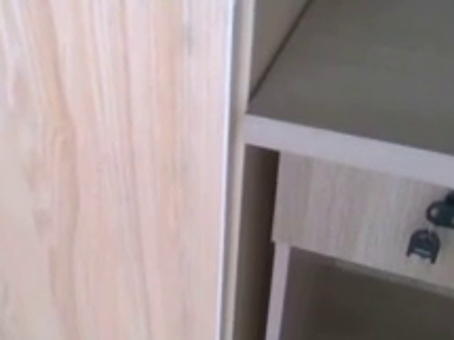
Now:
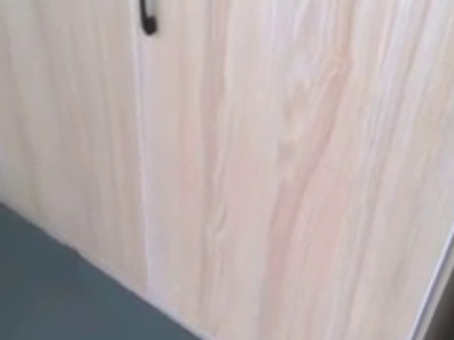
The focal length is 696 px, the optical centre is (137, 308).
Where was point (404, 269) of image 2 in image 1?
[189, 312]
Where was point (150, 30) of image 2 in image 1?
out of view
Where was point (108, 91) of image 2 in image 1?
out of view
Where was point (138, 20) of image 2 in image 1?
out of view
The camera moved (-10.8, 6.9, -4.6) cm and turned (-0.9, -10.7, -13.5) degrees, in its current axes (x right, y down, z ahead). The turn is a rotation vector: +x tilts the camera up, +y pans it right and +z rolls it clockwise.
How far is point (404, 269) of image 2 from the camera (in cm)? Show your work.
Match in image 1: (189, 312)
Lens distortion: small
Corrected for the turn = (189, 312) rotated by (0.9, 10.7, 13.5) degrees = (321, 329)
Disparity in x = 321 - 404 = -83 px
Pixels from centre = 321 - 137 = 184 px
Depth = (focal length * move right - pixels from centre * move ahead) / disparity = (696 * (-10.8) - 184 * (-4.6)) / (-83) = (-7516.8 - (-846.4)) / (-83) = -6670.4 / (-83) = 80.4 cm
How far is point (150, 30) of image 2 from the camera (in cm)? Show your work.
Match in image 1: out of view, so can't triangulate
Depth ~ 81.9 cm
